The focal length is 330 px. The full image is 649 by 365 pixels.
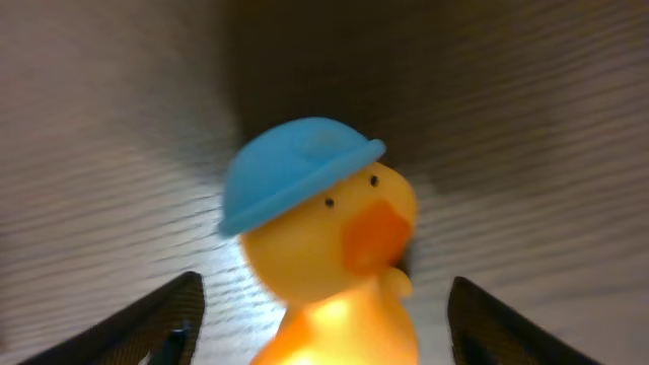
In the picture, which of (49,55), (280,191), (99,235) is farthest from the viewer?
(99,235)

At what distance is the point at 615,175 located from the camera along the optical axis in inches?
4.92

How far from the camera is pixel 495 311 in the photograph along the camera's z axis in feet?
0.23

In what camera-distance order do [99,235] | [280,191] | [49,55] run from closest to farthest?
[280,191] → [49,55] → [99,235]

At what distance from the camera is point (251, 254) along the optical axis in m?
0.08

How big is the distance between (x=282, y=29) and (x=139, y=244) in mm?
100

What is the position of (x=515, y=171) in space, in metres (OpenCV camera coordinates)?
(0.074, -0.004, 0.124)

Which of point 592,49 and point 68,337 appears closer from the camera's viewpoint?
point 592,49

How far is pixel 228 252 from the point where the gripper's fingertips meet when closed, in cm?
5.4

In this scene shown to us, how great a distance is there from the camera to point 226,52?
0.11 metres

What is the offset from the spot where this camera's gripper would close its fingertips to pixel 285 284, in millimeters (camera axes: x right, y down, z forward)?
(-8, -10, -17)

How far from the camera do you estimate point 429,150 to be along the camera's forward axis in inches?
4.79

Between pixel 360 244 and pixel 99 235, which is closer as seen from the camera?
pixel 360 244

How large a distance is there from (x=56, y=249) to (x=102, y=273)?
20 millimetres

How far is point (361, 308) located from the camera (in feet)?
0.30

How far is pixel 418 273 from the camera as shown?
137mm

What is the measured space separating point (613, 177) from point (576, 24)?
0.06 metres

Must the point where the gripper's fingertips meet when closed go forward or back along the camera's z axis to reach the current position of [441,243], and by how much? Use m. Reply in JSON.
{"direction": "forward", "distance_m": 0.038}

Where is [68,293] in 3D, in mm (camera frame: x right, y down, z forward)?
(-108, 48, 139)

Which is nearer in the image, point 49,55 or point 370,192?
point 370,192

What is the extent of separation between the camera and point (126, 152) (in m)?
0.12

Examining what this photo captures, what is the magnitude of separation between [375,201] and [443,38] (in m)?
0.07

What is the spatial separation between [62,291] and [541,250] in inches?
7.94

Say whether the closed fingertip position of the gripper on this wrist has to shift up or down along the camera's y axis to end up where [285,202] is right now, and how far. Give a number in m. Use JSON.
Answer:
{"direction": "up", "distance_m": 0.030}

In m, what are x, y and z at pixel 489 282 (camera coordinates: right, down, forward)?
(0.071, 0.043, 0.139)

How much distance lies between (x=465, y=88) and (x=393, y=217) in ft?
0.20

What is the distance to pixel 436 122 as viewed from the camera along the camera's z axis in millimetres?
118
